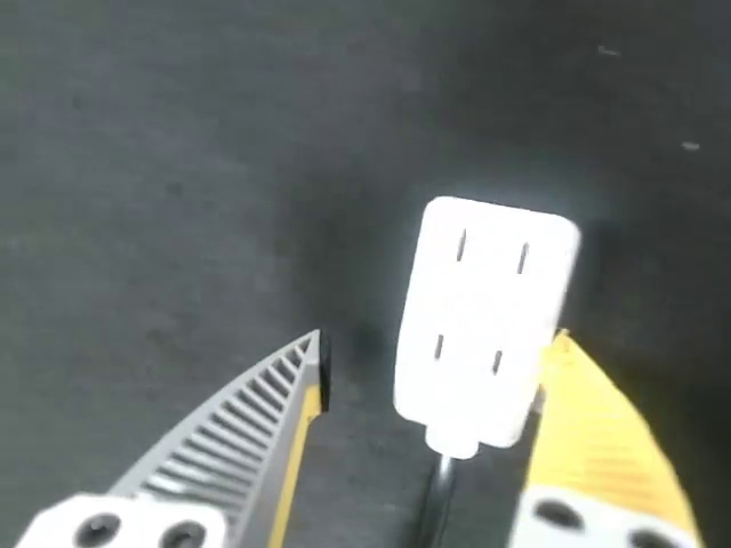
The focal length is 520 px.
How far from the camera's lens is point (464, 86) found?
0.399 feet

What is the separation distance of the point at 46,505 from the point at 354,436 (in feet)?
0.31

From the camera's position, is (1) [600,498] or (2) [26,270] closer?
(1) [600,498]

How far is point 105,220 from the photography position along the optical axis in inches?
5.48

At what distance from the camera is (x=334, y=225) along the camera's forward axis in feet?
0.42

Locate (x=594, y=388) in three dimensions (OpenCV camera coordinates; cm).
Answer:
(4.5, 2.3, 9.8)

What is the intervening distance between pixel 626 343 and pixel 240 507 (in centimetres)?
9.3

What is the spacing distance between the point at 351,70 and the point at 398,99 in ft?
0.04

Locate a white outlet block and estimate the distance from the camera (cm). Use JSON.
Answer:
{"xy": [484, 319], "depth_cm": 10.6}

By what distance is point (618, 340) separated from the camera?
0.12 m

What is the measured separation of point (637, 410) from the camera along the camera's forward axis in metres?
0.12

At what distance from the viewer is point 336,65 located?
0.413 feet

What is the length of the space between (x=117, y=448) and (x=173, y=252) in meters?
0.06

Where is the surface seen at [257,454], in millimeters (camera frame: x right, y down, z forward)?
(-16, 32, 89)

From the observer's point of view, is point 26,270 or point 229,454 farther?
point 26,270

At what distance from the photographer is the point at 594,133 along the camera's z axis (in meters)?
0.12

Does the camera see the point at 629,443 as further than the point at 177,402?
No

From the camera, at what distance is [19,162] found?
14.2 cm
